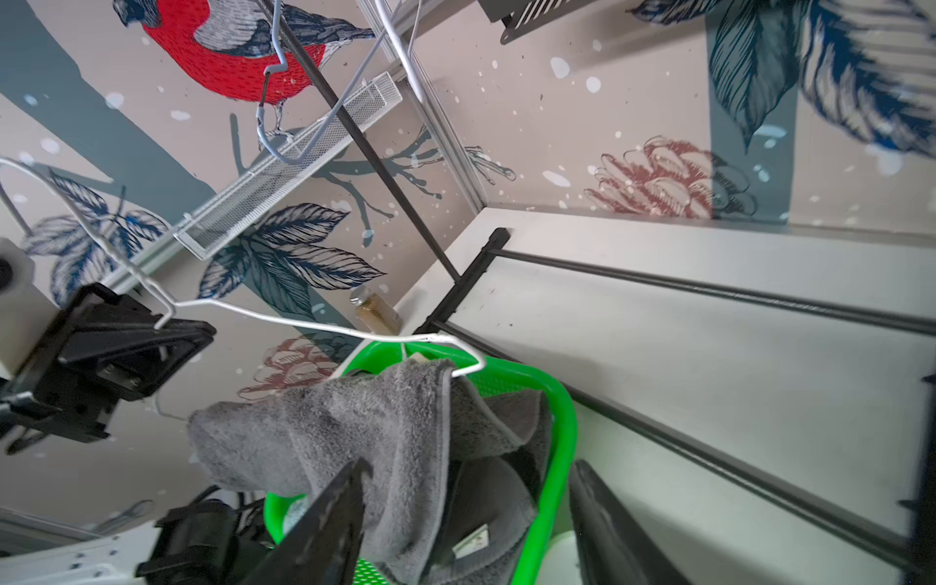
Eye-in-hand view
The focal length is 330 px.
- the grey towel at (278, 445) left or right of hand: left
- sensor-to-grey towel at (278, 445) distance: 28.4 centimeters
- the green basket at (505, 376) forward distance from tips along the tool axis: 23.0 centimeters
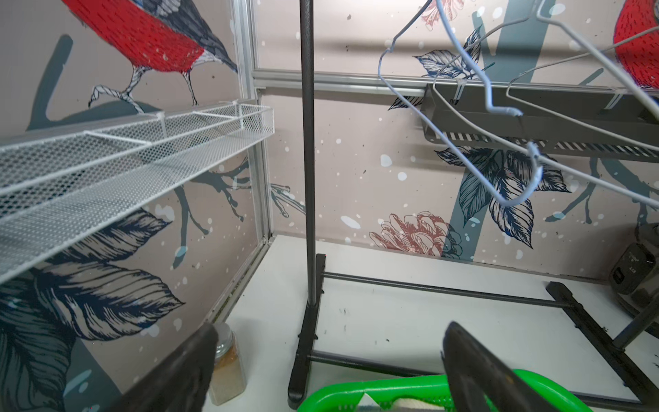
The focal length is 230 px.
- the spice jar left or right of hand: left
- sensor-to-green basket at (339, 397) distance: 28.6 centimeters
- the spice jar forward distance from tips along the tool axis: 12.7 centimeters
